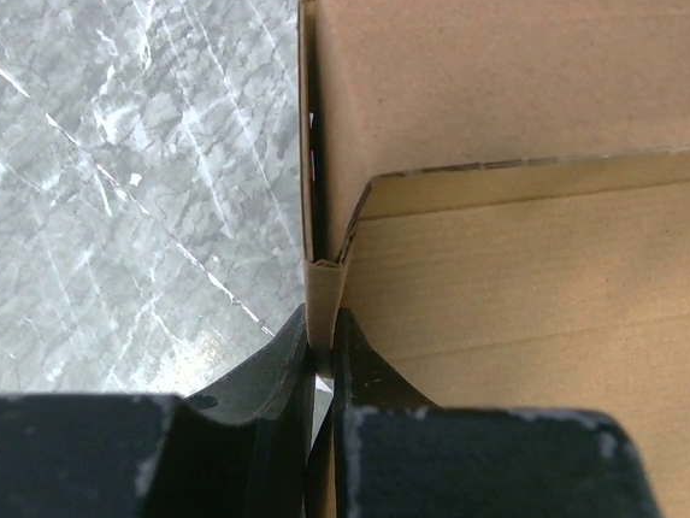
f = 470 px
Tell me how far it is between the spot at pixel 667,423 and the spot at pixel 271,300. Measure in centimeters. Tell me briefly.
About 17.6 cm apart.
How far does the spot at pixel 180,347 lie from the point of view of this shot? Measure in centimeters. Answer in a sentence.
I'd estimate 23.3 cm.
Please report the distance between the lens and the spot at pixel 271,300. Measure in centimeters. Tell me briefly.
24.3 cm.
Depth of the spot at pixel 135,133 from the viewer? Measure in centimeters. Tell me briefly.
Maybe 25.5 cm.
